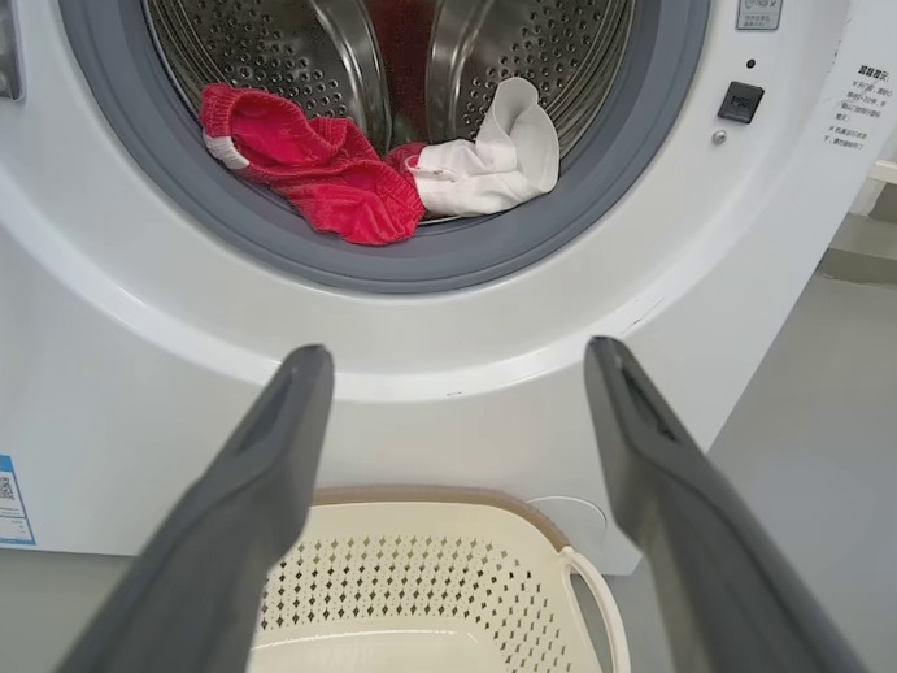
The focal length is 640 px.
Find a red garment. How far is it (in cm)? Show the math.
Pixel: (307, 156)
Opposite edges: (203, 128), (422, 206)
Span in pixels = √((422 − 203)² + (206 − 128)²) = 232 px
Real span ≈ 14.1 cm
Distance = focal length × real span ÷ span in pixels = 640 × 14.1 ÷ 232 = 38.9 cm
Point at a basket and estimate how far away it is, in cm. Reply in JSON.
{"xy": [422, 630], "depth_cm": 48.6}
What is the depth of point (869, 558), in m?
0.653
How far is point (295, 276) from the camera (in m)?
0.377
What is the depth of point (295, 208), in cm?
40.1
